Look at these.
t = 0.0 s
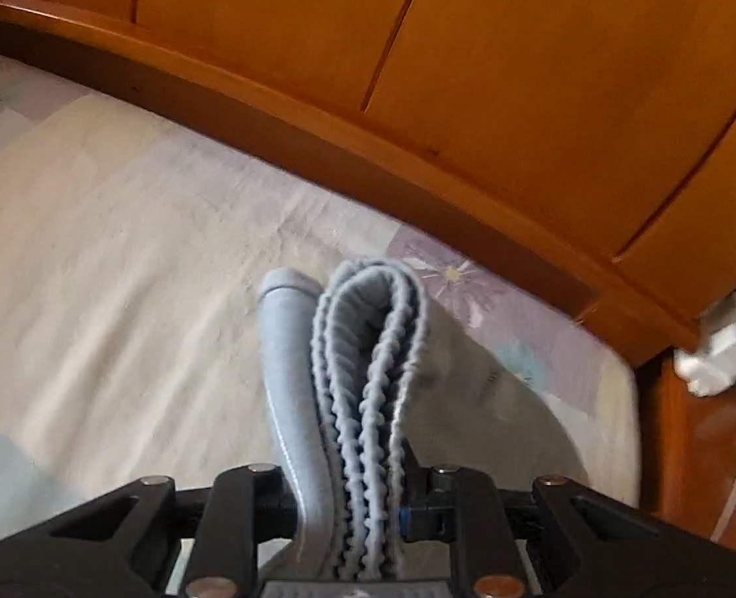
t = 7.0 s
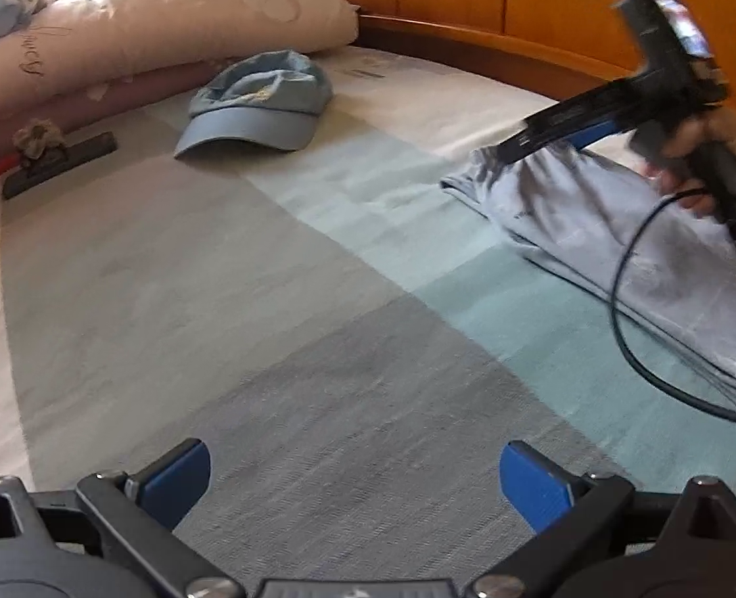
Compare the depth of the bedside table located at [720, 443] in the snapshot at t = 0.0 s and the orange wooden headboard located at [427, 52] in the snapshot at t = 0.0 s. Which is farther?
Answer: the bedside table
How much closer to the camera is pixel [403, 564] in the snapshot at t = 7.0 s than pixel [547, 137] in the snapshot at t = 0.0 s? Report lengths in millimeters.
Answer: 184 mm
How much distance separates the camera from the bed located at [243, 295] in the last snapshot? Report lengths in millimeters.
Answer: 304 mm
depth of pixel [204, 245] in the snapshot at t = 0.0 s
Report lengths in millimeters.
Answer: 357 mm
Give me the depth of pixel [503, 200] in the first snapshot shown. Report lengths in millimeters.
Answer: 388 mm
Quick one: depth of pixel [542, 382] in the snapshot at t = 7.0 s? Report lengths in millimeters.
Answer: 242 mm
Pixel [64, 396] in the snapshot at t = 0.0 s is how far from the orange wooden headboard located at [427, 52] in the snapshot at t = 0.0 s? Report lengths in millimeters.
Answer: 354 mm
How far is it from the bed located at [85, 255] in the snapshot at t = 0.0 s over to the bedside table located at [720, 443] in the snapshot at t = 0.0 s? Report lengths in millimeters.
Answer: 610 mm
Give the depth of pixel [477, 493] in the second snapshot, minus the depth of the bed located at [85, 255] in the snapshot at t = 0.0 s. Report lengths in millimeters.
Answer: -128 mm
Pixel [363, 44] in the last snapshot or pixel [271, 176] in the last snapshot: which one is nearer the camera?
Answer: pixel [271, 176] in the last snapshot
